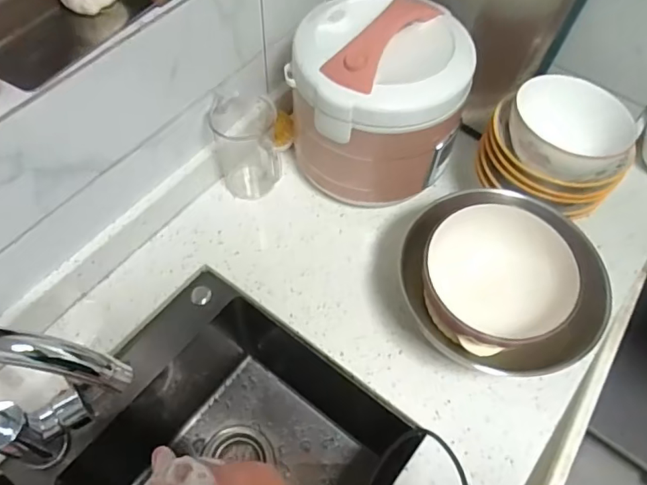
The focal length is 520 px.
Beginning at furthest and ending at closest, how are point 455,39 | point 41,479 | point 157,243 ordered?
point 157,243 → point 455,39 → point 41,479

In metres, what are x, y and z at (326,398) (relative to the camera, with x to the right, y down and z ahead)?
(0.005, 0.252, 0.823)

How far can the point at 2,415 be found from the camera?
50.8cm

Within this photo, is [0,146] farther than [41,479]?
No

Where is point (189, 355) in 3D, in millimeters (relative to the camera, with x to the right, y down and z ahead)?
(-217, 183, 825)

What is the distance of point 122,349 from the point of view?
25.72 inches

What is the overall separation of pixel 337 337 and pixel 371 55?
0.34 m

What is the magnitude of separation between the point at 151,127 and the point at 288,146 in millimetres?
231

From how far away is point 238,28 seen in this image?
2.252 feet

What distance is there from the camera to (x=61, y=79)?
1.693ft

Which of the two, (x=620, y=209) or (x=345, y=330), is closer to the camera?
(x=345, y=330)

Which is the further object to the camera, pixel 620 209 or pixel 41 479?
pixel 620 209

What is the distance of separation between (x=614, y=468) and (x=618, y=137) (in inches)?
38.88

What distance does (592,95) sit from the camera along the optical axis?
68.0 centimetres

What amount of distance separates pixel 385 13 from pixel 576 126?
0.969ft

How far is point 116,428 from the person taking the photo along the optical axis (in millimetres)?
753

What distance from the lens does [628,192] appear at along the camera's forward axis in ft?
2.61

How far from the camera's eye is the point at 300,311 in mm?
685

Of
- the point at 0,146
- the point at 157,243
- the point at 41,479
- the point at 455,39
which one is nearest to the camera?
the point at 0,146

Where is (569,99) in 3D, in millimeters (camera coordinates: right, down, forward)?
(326, -187, 702)

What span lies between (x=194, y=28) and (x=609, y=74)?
54.2 centimetres

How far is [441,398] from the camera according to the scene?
63.3 cm

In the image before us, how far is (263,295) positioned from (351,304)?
0.12 m
